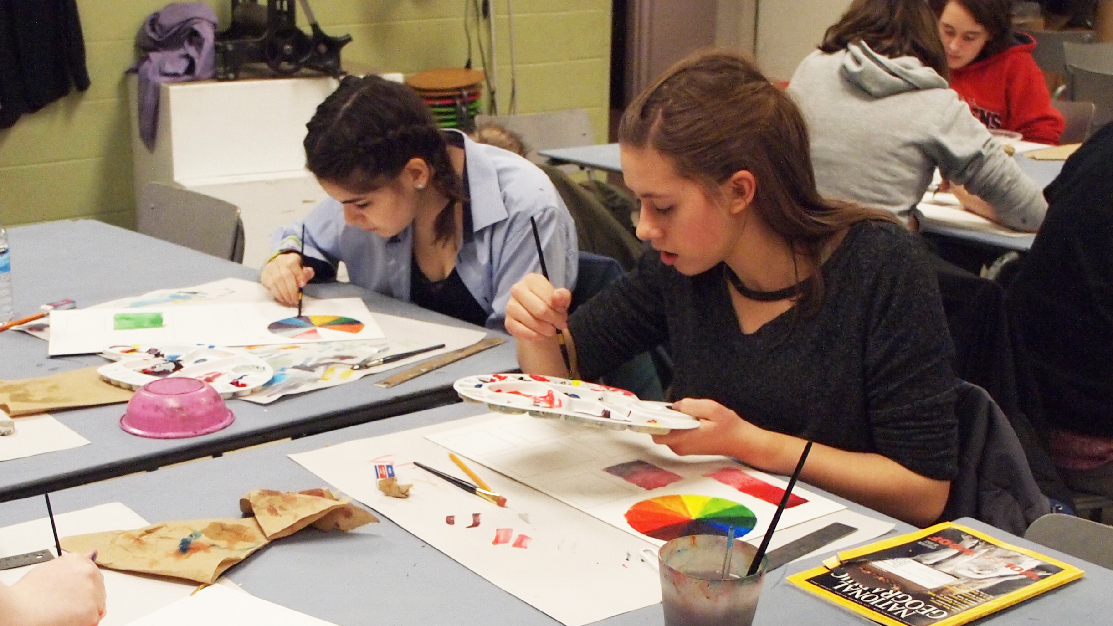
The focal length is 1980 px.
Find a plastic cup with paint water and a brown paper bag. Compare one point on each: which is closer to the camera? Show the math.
Plastic cup with paint water: pixel (707, 604), depth ≈ 153.5 cm
Brown paper bag: pixel (174, 547), depth ≈ 178.7 cm
Depths: 153.5 < 178.7
Answer: plastic cup with paint water
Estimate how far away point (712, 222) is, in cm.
204.8
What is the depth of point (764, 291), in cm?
211.6
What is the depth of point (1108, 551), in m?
1.792
